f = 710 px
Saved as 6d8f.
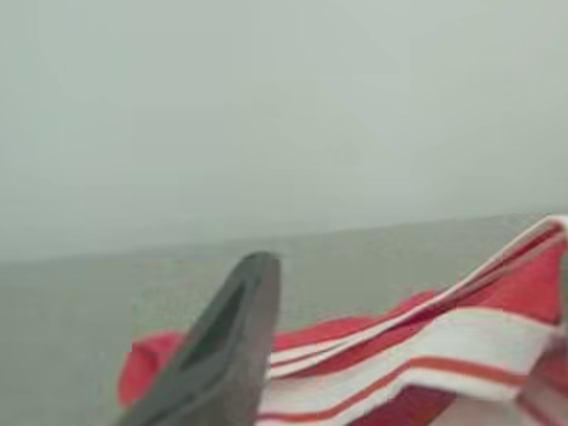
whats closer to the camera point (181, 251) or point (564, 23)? point (181, 251)
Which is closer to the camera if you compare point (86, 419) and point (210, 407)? point (210, 407)
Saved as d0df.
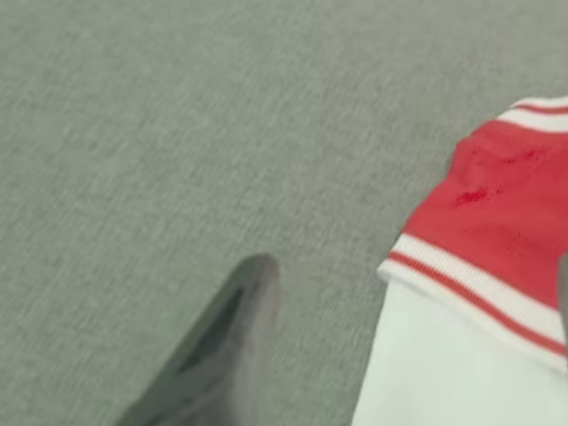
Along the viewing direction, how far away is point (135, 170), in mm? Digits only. 232
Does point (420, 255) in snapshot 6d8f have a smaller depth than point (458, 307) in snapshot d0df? No.
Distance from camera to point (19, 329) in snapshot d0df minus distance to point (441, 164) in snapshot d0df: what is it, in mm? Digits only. -45
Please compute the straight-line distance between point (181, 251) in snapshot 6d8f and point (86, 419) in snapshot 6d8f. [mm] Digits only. 144
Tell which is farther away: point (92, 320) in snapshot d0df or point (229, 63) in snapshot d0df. point (229, 63) in snapshot d0df
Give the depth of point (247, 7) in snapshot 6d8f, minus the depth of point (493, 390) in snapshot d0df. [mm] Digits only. 323
